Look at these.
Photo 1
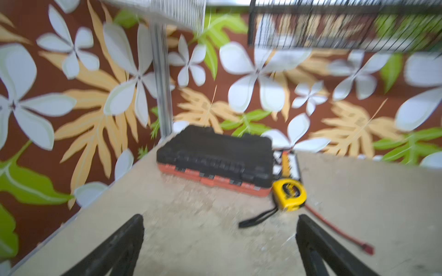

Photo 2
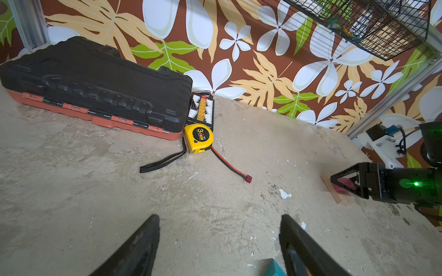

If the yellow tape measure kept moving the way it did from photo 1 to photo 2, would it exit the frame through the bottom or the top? The top.
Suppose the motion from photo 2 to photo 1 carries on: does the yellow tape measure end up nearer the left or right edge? Right.
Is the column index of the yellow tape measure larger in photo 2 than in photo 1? No.
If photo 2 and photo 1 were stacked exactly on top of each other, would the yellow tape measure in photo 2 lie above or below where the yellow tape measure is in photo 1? Above.
